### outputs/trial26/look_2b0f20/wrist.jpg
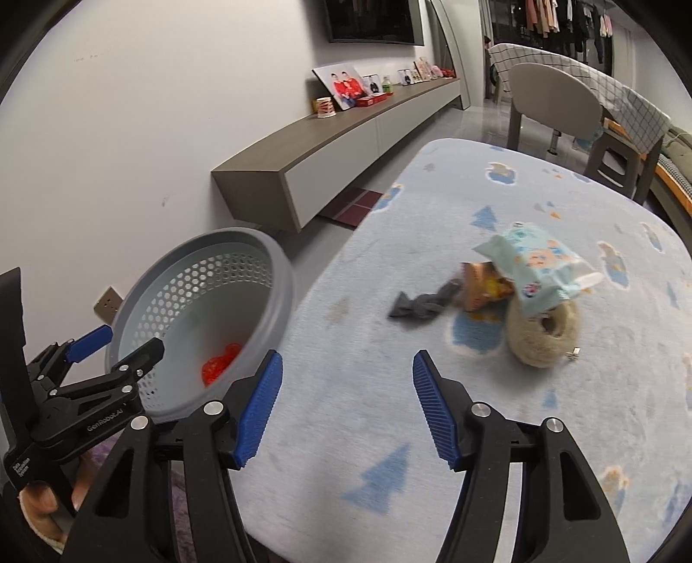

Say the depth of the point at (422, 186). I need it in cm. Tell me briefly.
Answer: About 35.1 cm.
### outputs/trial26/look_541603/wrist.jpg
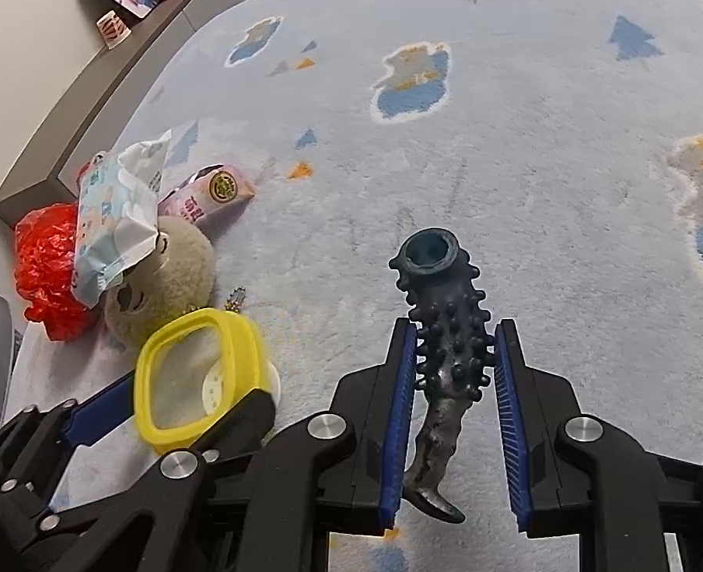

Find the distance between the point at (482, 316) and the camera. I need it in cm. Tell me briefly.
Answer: Looks like 11.7 cm.
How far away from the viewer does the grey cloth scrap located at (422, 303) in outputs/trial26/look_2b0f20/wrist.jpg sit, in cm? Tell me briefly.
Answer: Looks like 21.0 cm.
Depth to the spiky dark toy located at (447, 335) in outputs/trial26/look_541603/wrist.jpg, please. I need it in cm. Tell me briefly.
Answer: 11.4 cm from the camera.
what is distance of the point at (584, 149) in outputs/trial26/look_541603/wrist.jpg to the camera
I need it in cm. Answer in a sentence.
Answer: I'd estimate 21.1 cm.
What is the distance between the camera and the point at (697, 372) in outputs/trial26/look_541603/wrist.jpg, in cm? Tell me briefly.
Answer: 14.0 cm or so.
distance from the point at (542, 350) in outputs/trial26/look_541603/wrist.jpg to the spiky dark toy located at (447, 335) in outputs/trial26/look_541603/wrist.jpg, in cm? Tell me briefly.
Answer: Straight line: 7.9 cm.
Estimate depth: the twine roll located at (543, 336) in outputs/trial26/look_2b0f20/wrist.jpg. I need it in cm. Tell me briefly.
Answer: About 15.0 cm.
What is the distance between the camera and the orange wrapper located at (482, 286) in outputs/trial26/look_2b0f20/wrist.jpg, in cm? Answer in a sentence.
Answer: It's 20.3 cm away.
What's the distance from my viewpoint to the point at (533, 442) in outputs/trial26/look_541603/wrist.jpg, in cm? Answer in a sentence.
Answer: Its depth is about 7.6 cm.
